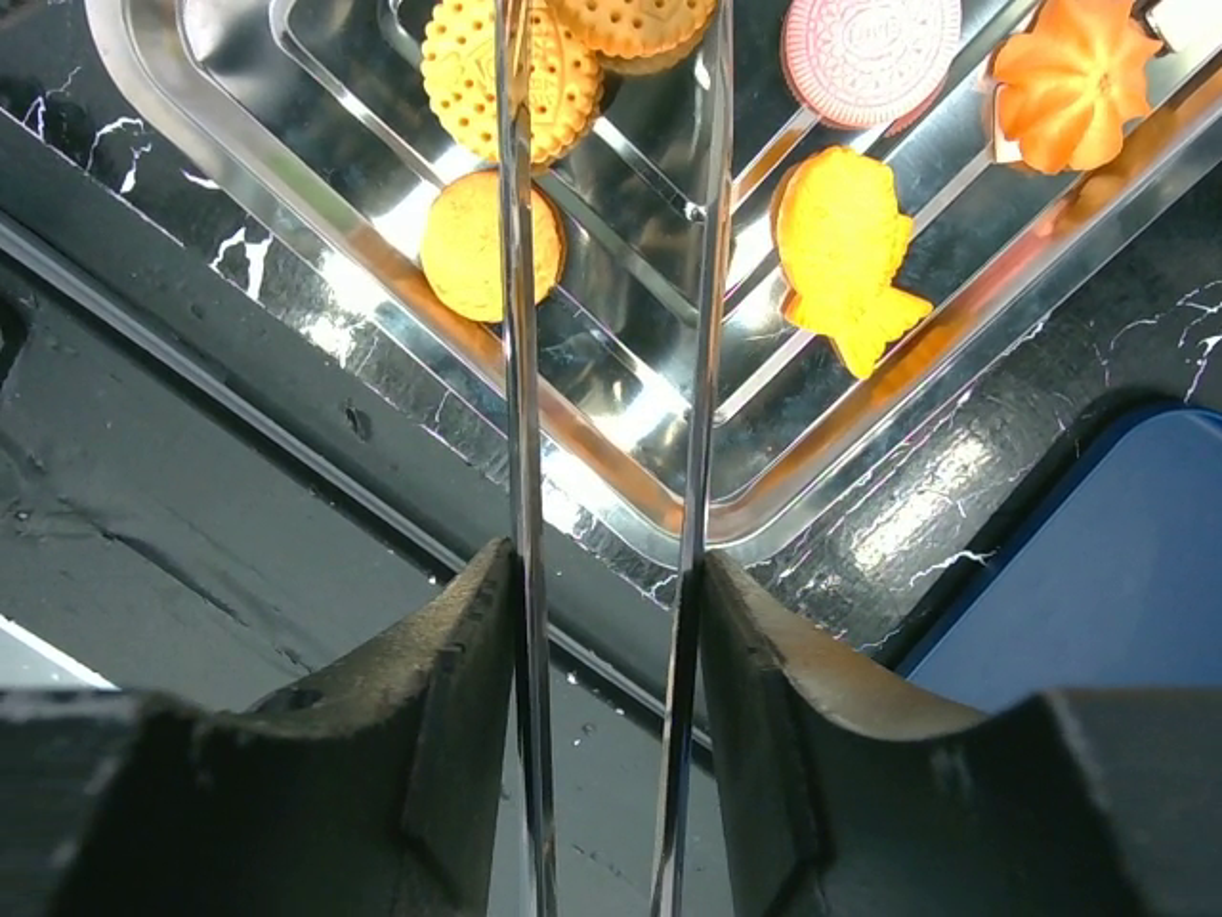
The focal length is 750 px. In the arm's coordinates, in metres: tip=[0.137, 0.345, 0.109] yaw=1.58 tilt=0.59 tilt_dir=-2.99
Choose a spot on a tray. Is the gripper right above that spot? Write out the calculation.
Tray: at (294, 100)
Going straight down, the gripper lands at: (642, 441)
Gap right in the image ≈ -0.101 m
Gap up in the image ≈ 0.103 m
Image right, in the arm's axes = (cos(yaw), sin(yaw)) = (cos(1.58), sin(1.58)) = (-0.009, 1.000)
Image up, in the arm's axes = (-sin(yaw), cos(yaw)) = (-1.000, -0.009)
Move = gap right × image right + gap up × image up = -0.101 × (-0.009, 1.000) + 0.103 × (-1.000, -0.009) = (-0.102, -0.102) m
Target = tip + move = (0.137, 0.345) + (-0.102, -0.102) = (0.035, 0.243) m
Distance to move = √((-0.102)² + (-0.102)²) = 0.144 m
Lined up (within 0.02 m)? 0.144 ≥ 0.02, so no
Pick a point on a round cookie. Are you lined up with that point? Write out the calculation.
Round cookie: at (461, 247)
Going straight down, the gripper lands at: (642, 441)
Gap right in the image ≈ -0.052 m
Gap up in the image ≈ 0.060 m
Image right, in the arm's axes = (cos(yaw), sin(yaw)) = (cos(1.58), sin(1.58)) = (-0.009, 1.000)
Image up, in the arm's axes = (-sin(yaw), cos(yaw)) = (-1.000, -0.009)
Move = gap right × image right + gap up × image up = -0.052 × (-0.009, 1.000) + 0.060 × (-1.000, -0.009) = (-0.060, -0.053) m
Target = tip + move = (0.137, 0.345) + (-0.060, -0.053) = (0.077, 0.292) m
Distance to move = √((-0.060)² + (-0.053)²) = 0.080 m
Lined up (within 0.02 m)? 0.080 ≥ 0.02, so no
